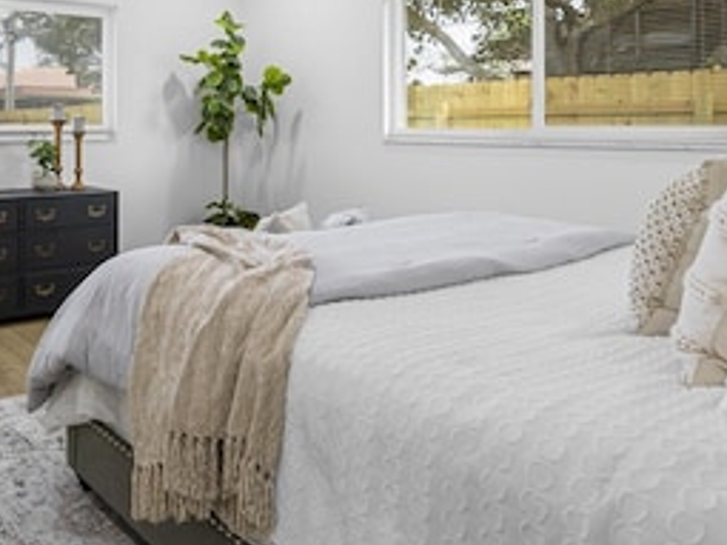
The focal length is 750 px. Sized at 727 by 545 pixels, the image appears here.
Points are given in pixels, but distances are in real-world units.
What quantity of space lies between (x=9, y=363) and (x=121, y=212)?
70.1 inches

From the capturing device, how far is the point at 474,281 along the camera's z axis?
232 centimetres

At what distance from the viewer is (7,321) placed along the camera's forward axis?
4.20 meters

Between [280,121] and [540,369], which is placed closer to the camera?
[540,369]

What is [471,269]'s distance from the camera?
91.3 inches

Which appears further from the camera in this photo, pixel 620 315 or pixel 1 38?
pixel 1 38

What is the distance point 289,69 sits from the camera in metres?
5.32

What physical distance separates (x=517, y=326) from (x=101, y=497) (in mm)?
1330

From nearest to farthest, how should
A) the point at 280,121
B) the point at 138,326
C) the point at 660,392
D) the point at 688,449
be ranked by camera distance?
the point at 688,449 < the point at 660,392 < the point at 138,326 < the point at 280,121

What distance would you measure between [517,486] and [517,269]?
49.5 inches

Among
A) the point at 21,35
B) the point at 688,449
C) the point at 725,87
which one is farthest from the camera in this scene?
the point at 21,35

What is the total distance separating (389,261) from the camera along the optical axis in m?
2.23

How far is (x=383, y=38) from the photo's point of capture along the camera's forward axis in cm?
474

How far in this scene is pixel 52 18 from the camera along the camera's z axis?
181 inches

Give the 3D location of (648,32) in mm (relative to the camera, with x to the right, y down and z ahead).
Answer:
(1298, -1172, 3940)

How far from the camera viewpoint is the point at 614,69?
407 centimetres

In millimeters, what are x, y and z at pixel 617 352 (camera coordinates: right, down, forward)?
(458, 135, 1707)

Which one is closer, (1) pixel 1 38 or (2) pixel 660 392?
(2) pixel 660 392

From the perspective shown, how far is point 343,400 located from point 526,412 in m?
0.33

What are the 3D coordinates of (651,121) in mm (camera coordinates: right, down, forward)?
(1292, -753, 3988)

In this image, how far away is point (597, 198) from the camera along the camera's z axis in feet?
13.3

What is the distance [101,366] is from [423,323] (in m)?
0.86

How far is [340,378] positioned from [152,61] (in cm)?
419
